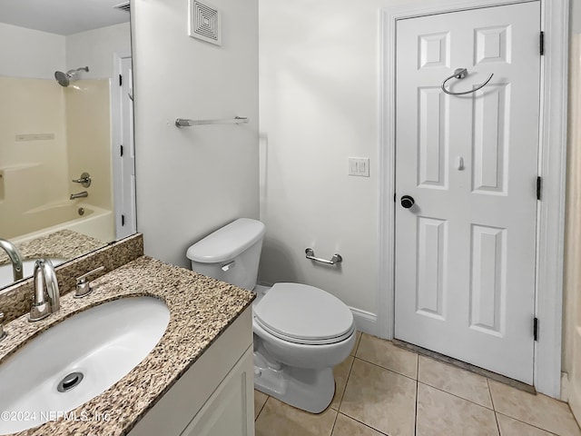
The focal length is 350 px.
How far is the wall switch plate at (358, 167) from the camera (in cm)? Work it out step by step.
Edge pixels: (348, 167), (369, 167)
True span ≈ 11.9 cm
Apparent span = 369 - 348 = 21 px
Distance = focal length × true span / apparent span = 350 × 11.9 / 21 = 198.3 cm
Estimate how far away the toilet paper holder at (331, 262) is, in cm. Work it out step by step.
Edge pixels: (305, 253), (342, 261)
True span ≈ 23.6 cm
Apparent span = √((342 - 305)² + (261 - 253)²) = 38 px
Distance = focal length × true span / apparent span = 350 × 23.6 / 38 = 217.4 cm
